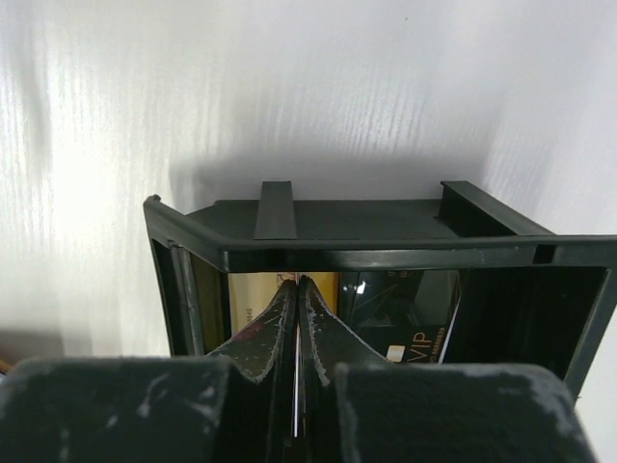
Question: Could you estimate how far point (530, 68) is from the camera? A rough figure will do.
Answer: 18 centimetres

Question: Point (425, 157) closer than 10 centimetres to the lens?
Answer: no

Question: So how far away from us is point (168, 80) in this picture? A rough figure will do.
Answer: 17 centimetres

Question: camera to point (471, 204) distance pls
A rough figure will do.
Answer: 16 centimetres

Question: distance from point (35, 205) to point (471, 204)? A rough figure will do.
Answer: 21 centimetres

